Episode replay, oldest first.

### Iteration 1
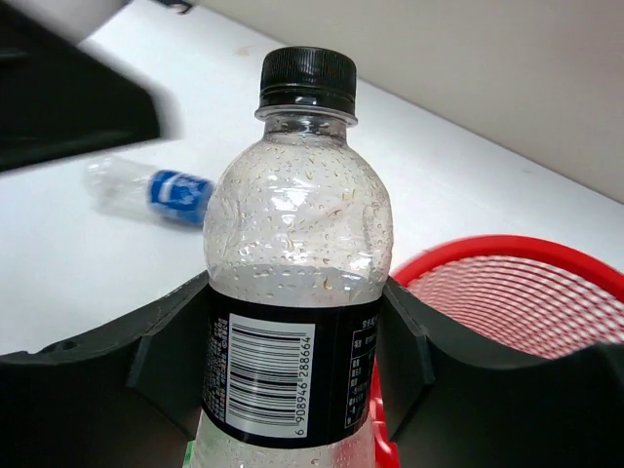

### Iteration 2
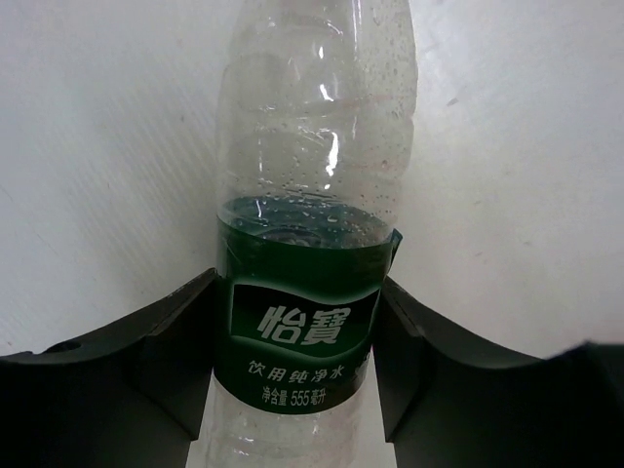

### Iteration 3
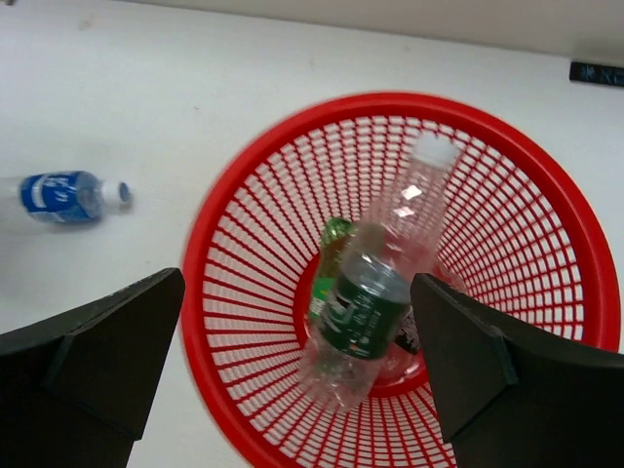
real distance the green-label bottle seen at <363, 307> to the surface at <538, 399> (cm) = 22
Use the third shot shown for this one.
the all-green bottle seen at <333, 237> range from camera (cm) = 37
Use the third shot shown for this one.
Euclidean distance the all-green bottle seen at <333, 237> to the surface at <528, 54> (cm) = 39
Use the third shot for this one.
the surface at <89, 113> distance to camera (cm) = 57
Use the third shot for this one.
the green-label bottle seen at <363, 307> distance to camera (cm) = 28
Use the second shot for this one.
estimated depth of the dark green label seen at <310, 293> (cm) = 10
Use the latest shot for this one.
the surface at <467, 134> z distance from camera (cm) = 25
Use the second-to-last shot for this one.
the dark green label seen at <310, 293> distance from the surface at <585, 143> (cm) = 15
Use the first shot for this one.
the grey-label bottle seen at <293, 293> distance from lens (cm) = 11
